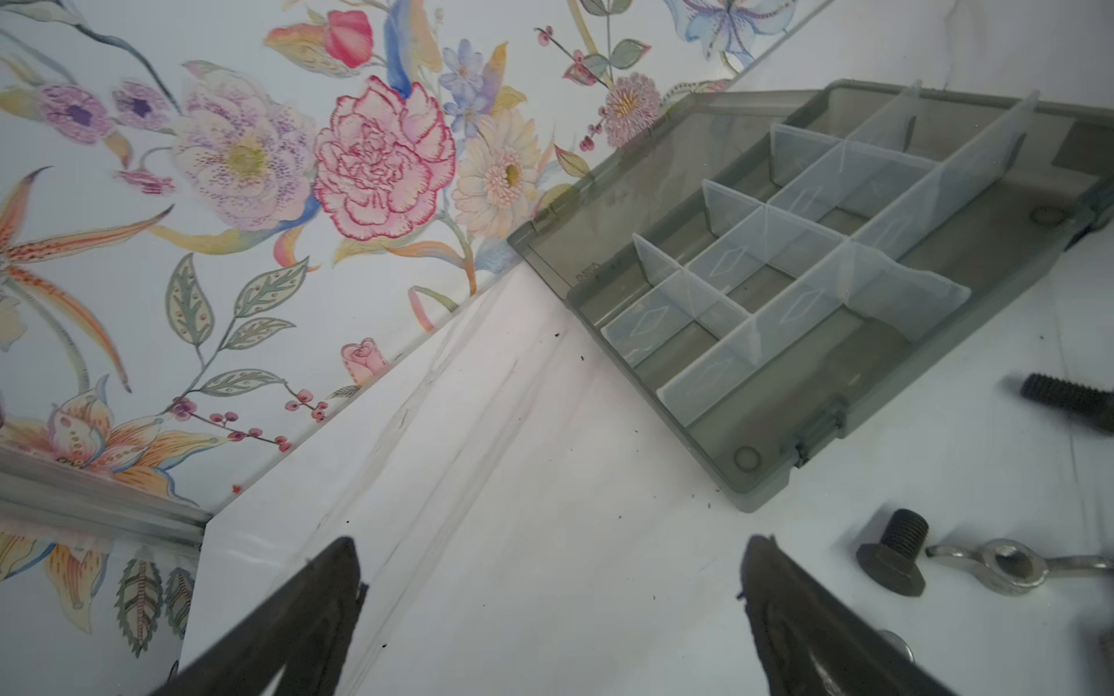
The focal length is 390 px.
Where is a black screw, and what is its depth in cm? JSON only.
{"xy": [888, 559], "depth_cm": 17.7}
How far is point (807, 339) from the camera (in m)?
0.268
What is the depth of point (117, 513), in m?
0.408
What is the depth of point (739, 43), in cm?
53.5
